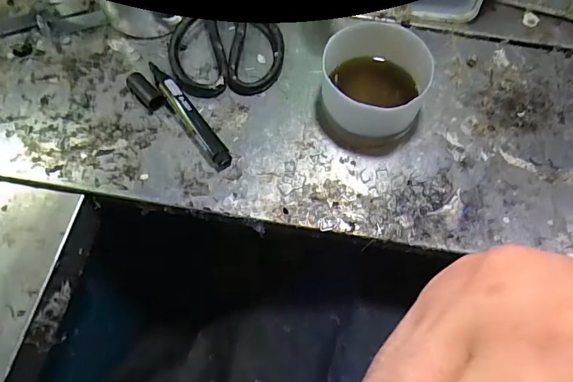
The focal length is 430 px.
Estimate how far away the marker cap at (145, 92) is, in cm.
38.4
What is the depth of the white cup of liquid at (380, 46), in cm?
37.7
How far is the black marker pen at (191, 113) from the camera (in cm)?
37.7
